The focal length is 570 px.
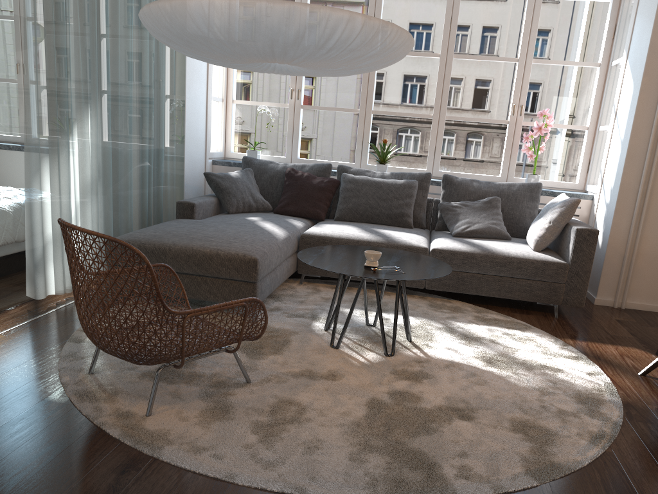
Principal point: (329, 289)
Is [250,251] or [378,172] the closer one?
[250,251]

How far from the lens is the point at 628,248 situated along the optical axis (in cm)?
432

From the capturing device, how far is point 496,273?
13.1ft

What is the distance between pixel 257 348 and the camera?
296 centimetres

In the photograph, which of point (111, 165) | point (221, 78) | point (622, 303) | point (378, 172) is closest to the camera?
point (111, 165)

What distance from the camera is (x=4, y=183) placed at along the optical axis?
2813 millimetres

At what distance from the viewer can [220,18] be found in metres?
2.49

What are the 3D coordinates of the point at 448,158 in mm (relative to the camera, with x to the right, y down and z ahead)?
(12059, -13191, 57178)

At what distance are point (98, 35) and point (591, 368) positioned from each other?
3.44 metres

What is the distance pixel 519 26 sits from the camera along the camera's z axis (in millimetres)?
52479

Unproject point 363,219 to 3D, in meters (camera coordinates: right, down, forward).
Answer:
(0.29, -0.58, 4.72)

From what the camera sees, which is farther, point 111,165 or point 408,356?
point 111,165

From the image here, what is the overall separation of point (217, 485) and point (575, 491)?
121 centimetres

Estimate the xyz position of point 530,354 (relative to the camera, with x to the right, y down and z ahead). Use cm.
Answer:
(114, 36, 322)

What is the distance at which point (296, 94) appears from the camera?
17.9ft

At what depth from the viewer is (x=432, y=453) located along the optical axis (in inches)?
82.4

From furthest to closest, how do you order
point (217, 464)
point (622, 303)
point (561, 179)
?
point (561, 179)
point (622, 303)
point (217, 464)

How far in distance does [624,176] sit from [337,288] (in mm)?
2544

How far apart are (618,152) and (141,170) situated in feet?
11.9

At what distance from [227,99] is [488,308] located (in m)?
3.27

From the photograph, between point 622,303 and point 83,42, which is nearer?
point 83,42

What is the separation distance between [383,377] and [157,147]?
2.69 metres

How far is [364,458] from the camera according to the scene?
2.03 meters
